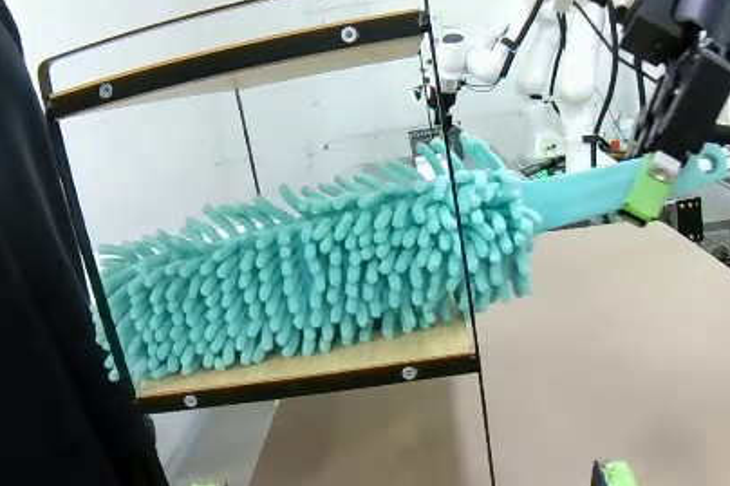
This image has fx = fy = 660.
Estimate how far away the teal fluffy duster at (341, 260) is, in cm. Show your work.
Actual span ≈ 25.9 cm
Opposite edges: (116, 324), (527, 208)
Span in the image = sqrt((527 - 116)^2 + (324 - 208)^2) = 427 px
Depth = focal length * actual span / span in the image = 660 * 25.9 / 427 = 40.0 cm
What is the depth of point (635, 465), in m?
0.47
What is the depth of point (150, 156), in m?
2.11
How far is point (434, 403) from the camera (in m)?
0.63
